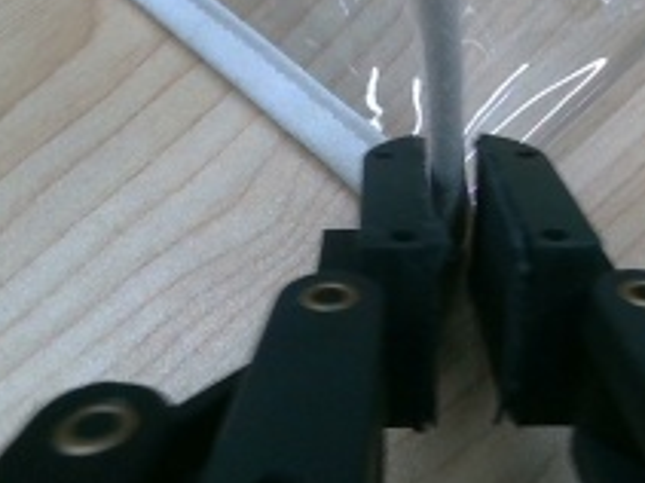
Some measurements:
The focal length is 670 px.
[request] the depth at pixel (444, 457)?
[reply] 0.100 metres
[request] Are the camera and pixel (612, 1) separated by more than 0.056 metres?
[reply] Yes
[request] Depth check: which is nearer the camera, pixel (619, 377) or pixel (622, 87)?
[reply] Pixel (619, 377)
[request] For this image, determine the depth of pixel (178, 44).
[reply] 0.140 metres
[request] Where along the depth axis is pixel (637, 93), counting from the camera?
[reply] 0.115 metres
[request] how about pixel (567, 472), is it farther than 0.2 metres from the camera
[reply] No
